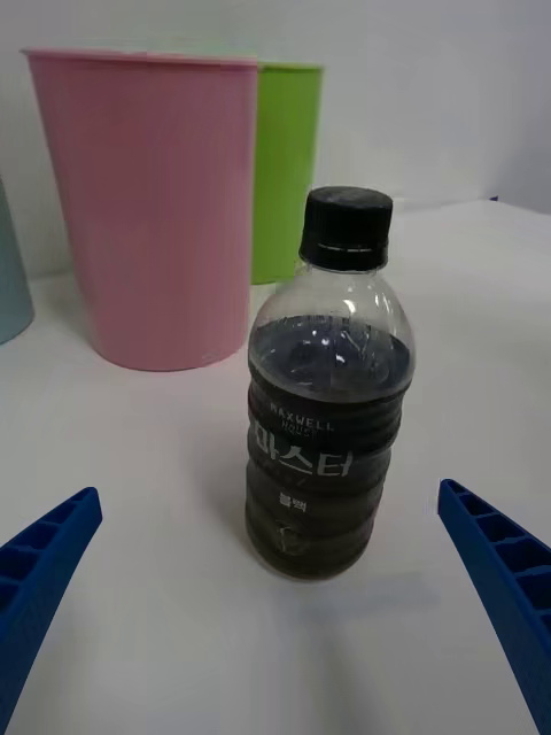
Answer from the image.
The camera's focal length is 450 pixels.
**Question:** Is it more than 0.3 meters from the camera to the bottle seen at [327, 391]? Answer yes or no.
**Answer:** no

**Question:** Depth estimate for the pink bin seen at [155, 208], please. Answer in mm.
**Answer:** About 308 millimeters.

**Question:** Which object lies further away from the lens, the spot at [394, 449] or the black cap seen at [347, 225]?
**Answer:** It would be the spot at [394, 449].

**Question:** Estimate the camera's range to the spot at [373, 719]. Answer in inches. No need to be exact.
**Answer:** Its depth is about 7 inches.

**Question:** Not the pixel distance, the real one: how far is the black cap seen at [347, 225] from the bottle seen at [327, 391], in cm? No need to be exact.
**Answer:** Around 6 centimeters.

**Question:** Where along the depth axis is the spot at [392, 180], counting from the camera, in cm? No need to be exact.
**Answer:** Somewhere near 78 centimeters.

